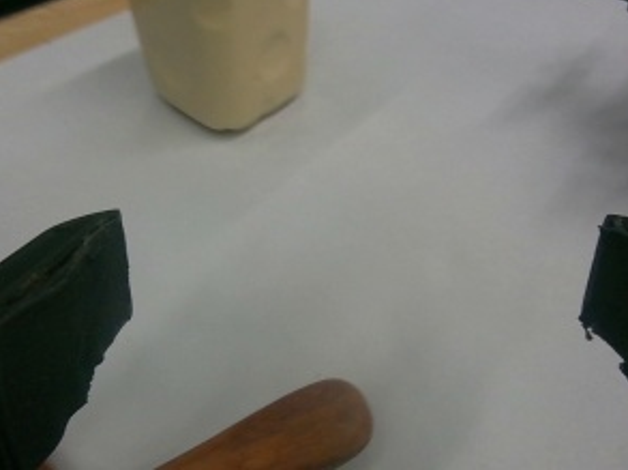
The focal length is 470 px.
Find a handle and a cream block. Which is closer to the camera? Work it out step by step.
Handle: pixel (307, 432), depth ≈ 16.6 cm
Cream block: pixel (219, 5), depth ≈ 22.5 cm
Depths: 16.6 < 22.5
Closer to the camera: handle
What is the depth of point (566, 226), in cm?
25.7
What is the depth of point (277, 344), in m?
0.21
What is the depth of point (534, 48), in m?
0.38
